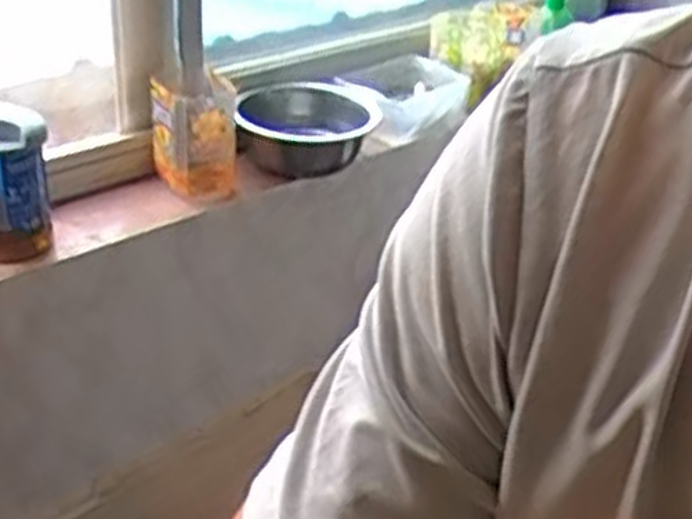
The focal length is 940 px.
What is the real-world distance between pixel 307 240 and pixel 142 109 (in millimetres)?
264

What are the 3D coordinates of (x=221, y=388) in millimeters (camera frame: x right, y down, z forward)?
(-156, 162, 1181)

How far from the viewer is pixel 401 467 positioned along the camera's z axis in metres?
0.321

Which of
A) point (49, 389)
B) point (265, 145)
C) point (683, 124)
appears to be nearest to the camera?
point (683, 124)

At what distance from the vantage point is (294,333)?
48.56 inches

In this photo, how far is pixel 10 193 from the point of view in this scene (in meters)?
0.924

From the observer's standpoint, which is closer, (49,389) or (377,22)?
(49,389)

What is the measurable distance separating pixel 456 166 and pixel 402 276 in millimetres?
43

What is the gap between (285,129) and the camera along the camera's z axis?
1.122m

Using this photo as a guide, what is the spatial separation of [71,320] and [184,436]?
254mm

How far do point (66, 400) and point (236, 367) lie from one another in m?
0.233

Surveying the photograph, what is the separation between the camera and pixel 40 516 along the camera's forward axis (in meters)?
1.052

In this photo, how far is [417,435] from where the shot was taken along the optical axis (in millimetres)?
318

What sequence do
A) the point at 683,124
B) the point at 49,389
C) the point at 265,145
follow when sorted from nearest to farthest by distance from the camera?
the point at 683,124
the point at 49,389
the point at 265,145

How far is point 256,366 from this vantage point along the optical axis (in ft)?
3.964

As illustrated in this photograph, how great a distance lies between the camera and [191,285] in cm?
108.8

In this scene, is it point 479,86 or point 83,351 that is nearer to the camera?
point 83,351

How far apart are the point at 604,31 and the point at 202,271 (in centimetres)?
84.1

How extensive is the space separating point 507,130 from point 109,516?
95.0 centimetres

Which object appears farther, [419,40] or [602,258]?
[419,40]

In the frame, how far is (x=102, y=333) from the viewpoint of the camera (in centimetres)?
102.4

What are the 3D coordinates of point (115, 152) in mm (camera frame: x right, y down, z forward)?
(-267, -124, 1091)

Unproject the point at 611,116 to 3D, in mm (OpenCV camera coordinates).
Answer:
(78, -42, 279)
